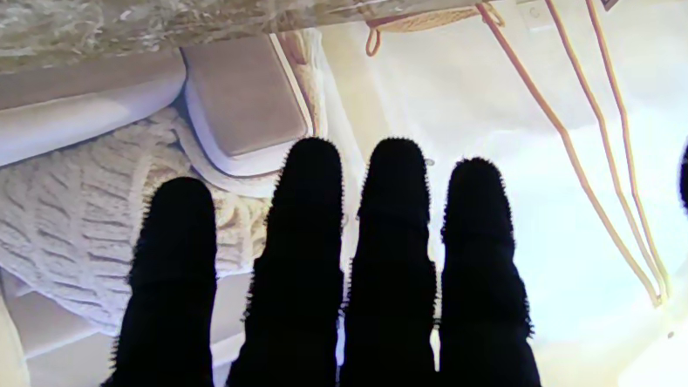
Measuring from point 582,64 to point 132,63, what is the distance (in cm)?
58.9

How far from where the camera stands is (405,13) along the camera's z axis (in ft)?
1.73

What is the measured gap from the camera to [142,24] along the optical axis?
370 mm

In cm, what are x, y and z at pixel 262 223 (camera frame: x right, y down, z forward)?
(-7.3, 2.7, 43.1)

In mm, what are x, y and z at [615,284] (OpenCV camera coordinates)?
(371, 125, 639)

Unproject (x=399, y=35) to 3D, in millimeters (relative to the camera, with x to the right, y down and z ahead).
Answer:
(67, -190, 575)

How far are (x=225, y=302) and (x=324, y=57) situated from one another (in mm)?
283

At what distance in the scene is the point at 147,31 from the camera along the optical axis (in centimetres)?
38.3

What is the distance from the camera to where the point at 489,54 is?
0.62 m

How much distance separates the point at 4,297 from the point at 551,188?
0.60 m

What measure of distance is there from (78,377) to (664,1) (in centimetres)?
94.3

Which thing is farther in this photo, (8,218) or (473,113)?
(473,113)

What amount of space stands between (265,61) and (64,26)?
7.47 inches

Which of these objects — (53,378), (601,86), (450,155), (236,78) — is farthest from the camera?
(601,86)

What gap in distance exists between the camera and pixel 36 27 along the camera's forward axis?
33.0 centimetres

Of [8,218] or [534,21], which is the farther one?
[534,21]

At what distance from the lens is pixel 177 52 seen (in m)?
0.45

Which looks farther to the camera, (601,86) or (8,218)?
(601,86)

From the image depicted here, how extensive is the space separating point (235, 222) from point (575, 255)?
45.3 centimetres

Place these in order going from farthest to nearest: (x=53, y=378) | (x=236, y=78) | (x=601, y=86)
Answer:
(x=601, y=86)
(x=236, y=78)
(x=53, y=378)

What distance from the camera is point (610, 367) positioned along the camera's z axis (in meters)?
0.61

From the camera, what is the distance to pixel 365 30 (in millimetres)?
556

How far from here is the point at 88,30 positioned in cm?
35.2
